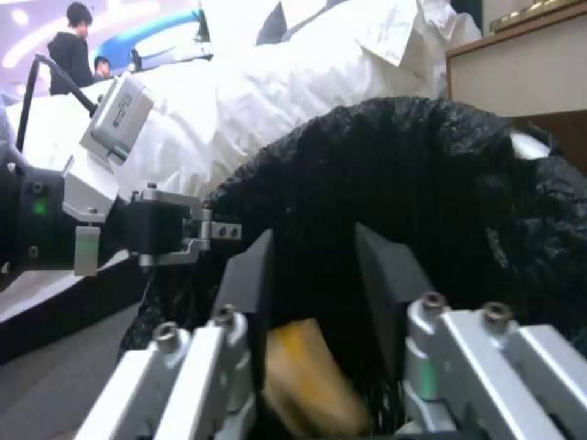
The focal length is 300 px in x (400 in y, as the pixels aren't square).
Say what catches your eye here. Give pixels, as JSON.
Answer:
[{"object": "wrapper", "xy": [305, 372]}]

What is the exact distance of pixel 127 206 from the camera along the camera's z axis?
0.684ft

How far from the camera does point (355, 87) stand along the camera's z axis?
0.795 metres

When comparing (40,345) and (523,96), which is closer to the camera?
(40,345)

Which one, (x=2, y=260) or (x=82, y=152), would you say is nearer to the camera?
(x=2, y=260)

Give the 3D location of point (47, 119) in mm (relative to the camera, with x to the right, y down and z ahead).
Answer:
(-459, -137, 555)

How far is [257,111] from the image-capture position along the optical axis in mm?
708

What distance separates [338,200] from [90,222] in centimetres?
18.0

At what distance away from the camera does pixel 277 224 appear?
0.264 meters

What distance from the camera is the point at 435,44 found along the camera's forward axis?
0.985m

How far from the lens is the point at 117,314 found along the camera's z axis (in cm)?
67.7

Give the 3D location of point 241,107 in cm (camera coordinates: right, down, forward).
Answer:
(-11.9, -19.1, 69.4)

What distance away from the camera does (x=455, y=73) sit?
2.881 feet

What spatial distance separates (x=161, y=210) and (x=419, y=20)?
75.6 cm

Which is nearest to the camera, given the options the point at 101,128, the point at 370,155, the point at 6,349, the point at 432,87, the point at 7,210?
the point at 7,210

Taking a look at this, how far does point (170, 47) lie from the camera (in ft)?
12.060

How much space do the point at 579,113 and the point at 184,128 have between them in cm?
87.5

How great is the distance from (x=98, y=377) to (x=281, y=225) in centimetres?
67.0
